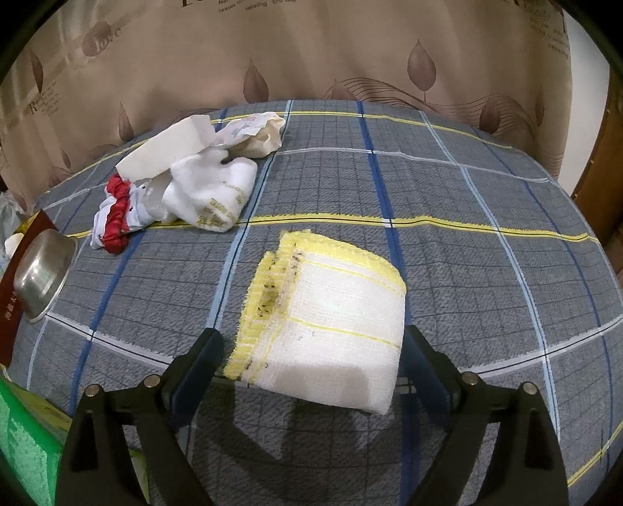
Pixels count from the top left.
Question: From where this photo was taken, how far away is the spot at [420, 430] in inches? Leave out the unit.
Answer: 3.2

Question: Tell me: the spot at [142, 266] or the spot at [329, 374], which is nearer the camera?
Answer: spot at [329, 374]

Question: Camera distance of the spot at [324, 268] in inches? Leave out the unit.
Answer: 3.9

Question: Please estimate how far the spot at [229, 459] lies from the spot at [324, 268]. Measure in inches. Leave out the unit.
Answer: 3.9

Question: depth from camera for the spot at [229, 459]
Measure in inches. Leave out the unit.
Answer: 3.0

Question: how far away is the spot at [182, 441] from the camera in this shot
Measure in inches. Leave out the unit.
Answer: 3.1

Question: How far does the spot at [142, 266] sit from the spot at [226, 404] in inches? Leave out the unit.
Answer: 4.8

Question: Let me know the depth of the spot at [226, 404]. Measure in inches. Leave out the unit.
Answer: 3.7

